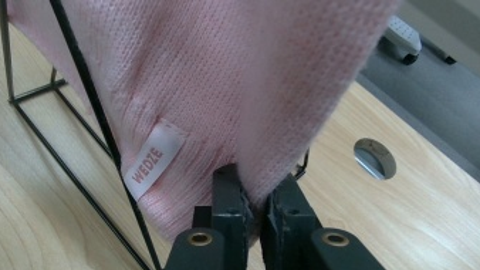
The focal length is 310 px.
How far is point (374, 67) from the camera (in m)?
1.456
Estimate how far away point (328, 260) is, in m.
0.062
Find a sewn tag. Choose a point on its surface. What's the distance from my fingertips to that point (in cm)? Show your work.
Where the fingertips would meet: pixel (248, 188), depth: about 11.2 cm
Sewn tag: pixel (152, 161), depth: about 12.3 cm
Ahead = object depth - fingertip depth = 12.3 - 11.2 = 1.1 cm
Right of the fingertips: about -3.7 cm
Down from the fingertips: about -1.0 cm
Straight-line distance = sqrt(ahead^2 + right^2 + down^2) = sqrt(1.1^2 + (-3.7)^2 + (-1.0)^2) = 4.0 cm
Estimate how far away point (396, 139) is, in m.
0.339
